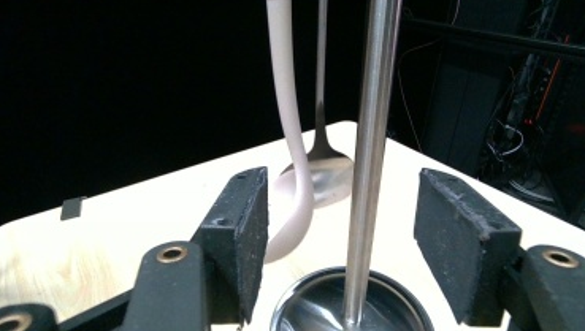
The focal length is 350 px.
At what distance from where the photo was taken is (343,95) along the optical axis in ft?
4.772

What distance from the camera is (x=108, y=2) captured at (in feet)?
2.880

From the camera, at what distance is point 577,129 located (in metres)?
1.307

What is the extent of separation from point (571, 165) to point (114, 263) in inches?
62.80

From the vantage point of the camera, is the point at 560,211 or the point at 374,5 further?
the point at 560,211

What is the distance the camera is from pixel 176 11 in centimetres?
96.8

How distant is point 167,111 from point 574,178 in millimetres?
1488

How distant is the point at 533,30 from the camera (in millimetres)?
1445

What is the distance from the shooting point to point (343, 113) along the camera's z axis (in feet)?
4.912

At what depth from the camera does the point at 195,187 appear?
0.510 m

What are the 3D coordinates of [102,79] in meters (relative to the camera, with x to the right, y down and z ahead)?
(-0.508, -0.229, 0.945)

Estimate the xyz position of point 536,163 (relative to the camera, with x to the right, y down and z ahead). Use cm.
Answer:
(119.2, -0.8, 161.5)

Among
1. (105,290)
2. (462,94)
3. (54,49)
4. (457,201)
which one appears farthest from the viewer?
(462,94)

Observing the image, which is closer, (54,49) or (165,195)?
(165,195)

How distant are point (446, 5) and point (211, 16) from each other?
2.708 ft

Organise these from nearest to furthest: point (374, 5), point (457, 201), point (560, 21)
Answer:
1. point (457, 201)
2. point (374, 5)
3. point (560, 21)

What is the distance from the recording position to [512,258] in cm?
6.8

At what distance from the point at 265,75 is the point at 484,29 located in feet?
2.529

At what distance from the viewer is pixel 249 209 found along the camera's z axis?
0.256 ft

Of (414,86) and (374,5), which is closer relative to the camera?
(374,5)

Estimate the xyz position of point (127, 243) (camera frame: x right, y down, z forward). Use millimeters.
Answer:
(-194, 92, 413)

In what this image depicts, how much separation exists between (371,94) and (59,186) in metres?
1.086

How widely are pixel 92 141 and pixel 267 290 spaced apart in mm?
865
